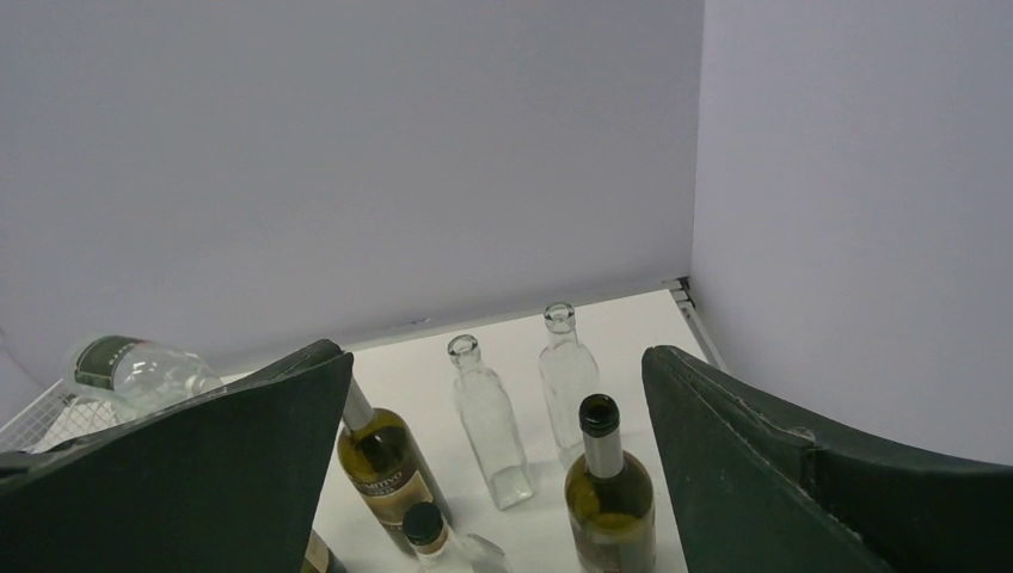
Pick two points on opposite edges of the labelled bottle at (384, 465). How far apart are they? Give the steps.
True size ≈ 6.9 cm
Edge pixels: (354, 486), (416, 445)
Size in pixels = √((416 − 354)² + (486 − 445)²) = 74 px
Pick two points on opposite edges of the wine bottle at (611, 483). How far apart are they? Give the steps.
True size ≈ 6.8 cm
Edge pixels: (565, 485), (651, 482)
Size in pixels = √((651 − 565)² + (485 − 482)²) = 86 px
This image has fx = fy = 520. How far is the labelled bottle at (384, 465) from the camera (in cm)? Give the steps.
Distance from the camera = focal length × true size ÷ size in pixels = 520 × 6.9 ÷ 74 = 48.5 cm
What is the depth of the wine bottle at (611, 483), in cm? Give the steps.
Distance from the camera = focal length × true size ÷ size in pixels = 520 × 6.8 ÷ 86 = 41.1 cm
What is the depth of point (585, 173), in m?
0.771
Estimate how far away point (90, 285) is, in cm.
81.8
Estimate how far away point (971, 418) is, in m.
0.353
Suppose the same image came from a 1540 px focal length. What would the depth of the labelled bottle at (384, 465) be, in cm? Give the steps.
Distance from the camera = focal length × true size ÷ size in pixels = 1540 × 6.9 ÷ 74 = 143.6 cm
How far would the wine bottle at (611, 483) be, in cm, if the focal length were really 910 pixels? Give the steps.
Distance from the camera = focal length × true size ÷ size in pixels = 910 × 6.8 ÷ 86 = 72.0 cm
